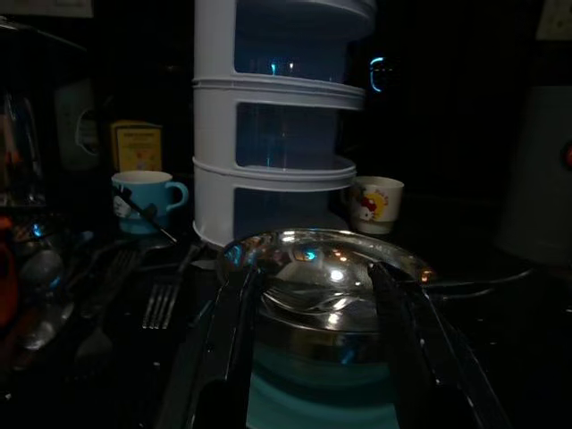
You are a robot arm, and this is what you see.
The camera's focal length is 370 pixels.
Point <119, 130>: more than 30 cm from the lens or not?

Yes

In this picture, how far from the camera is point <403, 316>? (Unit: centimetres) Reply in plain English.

The distance between the lens and point <403, 316> is 8 cm.

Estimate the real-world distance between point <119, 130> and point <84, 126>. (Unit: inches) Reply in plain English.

The distance of point <119, 130> from point <84, 126> is about 2 in.

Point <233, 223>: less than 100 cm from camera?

Yes

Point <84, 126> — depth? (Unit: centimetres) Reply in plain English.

The depth of point <84, 126> is 52 cm.

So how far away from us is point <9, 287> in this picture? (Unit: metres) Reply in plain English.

The distance from the camera to point <9, 287> is 0.30 m.

